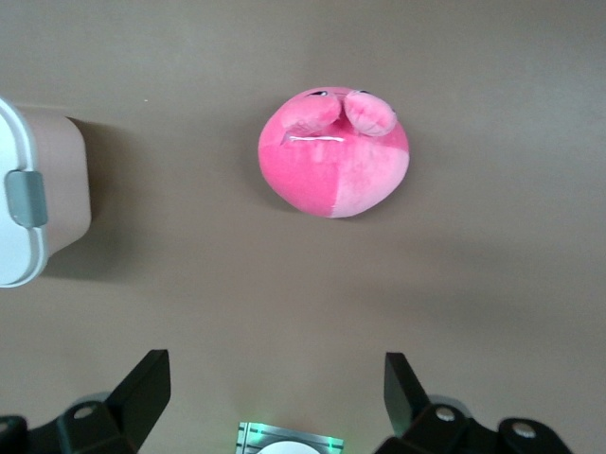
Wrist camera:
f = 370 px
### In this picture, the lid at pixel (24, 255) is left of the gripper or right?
left

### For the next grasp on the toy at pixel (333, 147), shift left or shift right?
right

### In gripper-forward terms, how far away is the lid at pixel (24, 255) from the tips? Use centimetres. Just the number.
27.2

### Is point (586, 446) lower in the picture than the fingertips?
Yes

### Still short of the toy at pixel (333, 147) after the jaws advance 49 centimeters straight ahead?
No

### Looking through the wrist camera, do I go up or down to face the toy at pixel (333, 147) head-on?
up

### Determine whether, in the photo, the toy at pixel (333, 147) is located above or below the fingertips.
Above

